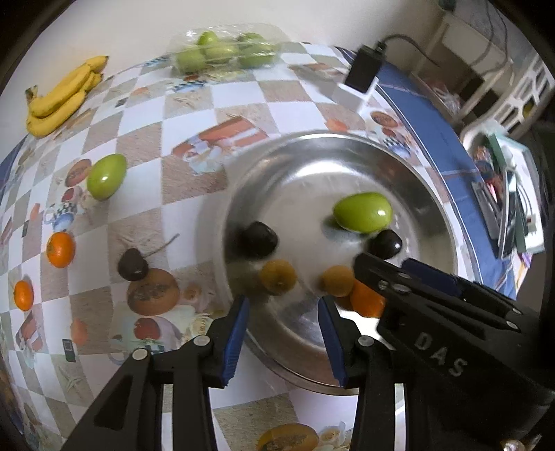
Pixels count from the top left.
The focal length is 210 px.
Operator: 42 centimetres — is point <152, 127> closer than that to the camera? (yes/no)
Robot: Yes.
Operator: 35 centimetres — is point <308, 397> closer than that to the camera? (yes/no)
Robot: Yes.
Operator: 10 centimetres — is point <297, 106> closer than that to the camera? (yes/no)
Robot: No.
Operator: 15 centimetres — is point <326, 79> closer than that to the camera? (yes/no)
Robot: No.
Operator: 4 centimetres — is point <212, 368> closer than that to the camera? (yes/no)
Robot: No.
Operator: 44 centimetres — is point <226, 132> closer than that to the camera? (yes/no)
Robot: Yes.
